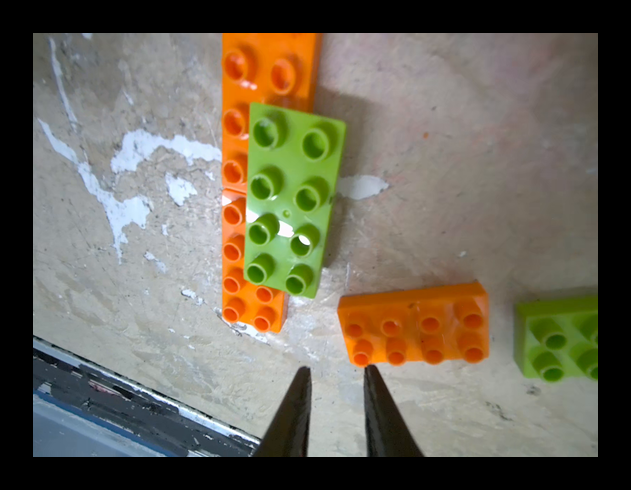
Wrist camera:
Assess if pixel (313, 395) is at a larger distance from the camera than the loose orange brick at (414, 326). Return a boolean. true
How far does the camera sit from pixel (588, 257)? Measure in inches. Roughly 3.3 in from the viewpoint.
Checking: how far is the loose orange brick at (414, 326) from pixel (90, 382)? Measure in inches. roughly 9.9 in
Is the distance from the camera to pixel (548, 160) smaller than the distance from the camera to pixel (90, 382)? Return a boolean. true
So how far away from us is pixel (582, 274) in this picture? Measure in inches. I'd say 3.4 in.
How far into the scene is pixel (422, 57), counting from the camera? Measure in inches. I'd say 3.0 in.
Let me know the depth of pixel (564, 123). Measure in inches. 2.9 in or so.
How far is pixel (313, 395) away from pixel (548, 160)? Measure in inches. Around 6.3 in, point to point.
